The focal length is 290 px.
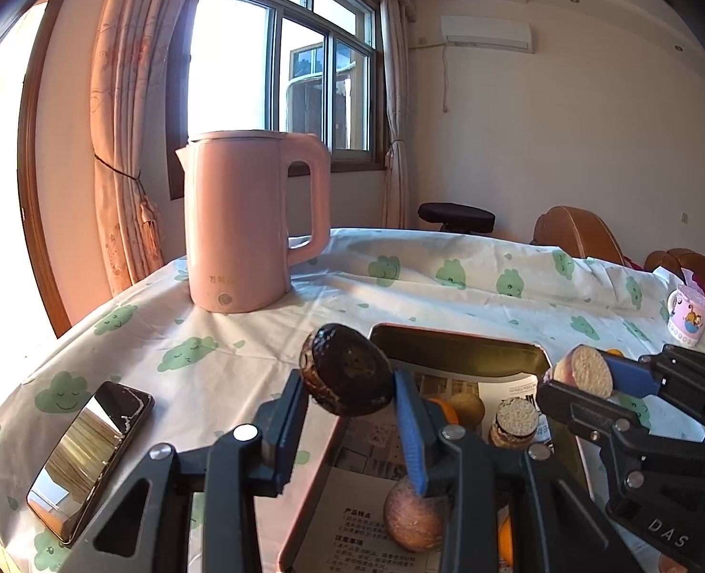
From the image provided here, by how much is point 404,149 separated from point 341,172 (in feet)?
2.513

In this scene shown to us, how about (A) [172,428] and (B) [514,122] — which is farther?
(B) [514,122]

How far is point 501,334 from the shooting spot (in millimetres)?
286

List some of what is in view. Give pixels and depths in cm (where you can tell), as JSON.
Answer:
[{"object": "metal tray", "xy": [454, 335], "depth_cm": 22.2}, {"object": "dark wrinkled round fruit", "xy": [347, 376], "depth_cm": 10.4}, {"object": "brown fruit", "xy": [413, 518], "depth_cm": 9.6}, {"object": "phone", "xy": [87, 459]}, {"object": "patterned mug", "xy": [689, 321]}, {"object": "pink kettle", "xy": [244, 226], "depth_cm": 30.6}]

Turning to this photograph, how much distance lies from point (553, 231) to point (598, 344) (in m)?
1.563

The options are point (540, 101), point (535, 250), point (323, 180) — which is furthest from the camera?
point (540, 101)

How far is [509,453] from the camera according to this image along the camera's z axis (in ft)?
0.219

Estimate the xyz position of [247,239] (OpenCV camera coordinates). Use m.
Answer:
(-0.119, -0.055, 0.312)

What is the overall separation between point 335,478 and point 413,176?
2637mm

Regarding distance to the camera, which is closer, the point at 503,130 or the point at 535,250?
the point at 535,250

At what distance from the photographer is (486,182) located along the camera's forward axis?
7.221 ft

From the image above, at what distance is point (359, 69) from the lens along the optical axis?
1.847 metres

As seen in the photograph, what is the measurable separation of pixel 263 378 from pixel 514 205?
2534mm

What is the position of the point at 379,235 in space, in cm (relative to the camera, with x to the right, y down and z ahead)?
(4.1, -7.7, 43.9)

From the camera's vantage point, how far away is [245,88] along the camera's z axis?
3.538 feet

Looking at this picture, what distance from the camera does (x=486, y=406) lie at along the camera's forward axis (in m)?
0.201

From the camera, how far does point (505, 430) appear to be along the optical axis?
149 millimetres

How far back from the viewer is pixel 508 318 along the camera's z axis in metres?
0.325
